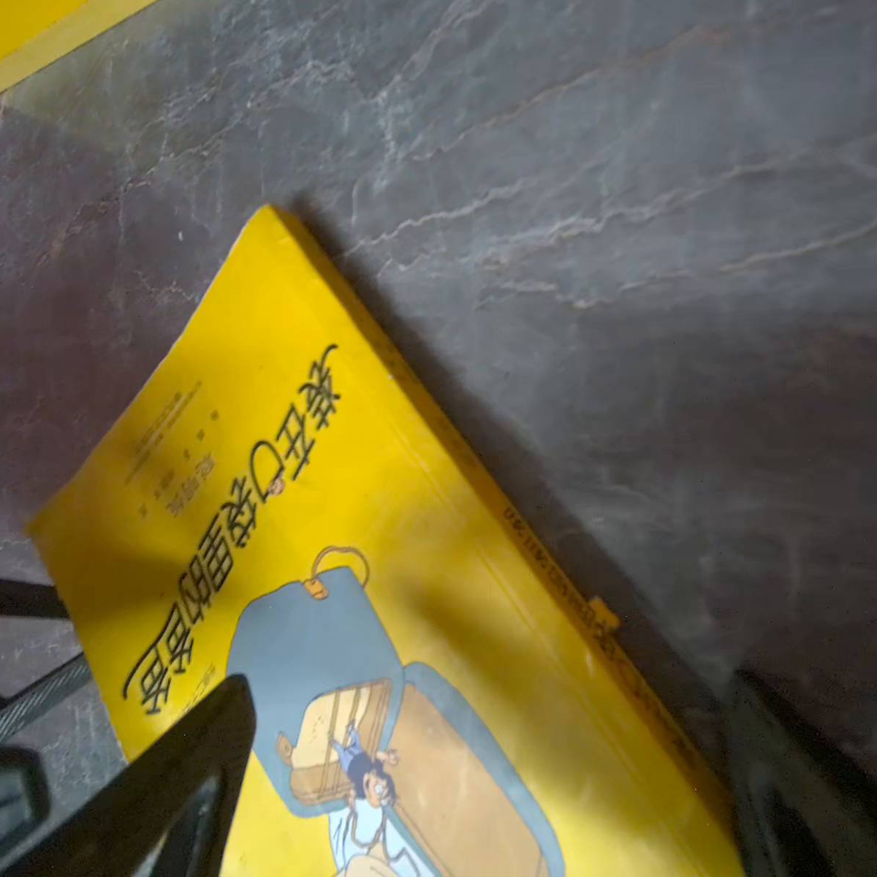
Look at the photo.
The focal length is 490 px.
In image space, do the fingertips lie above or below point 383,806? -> Above.
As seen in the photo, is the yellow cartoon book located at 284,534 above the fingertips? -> Yes.
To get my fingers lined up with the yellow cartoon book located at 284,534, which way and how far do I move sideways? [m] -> Left 0.052 m.
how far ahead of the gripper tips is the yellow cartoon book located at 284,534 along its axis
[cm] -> 4.8 cm.
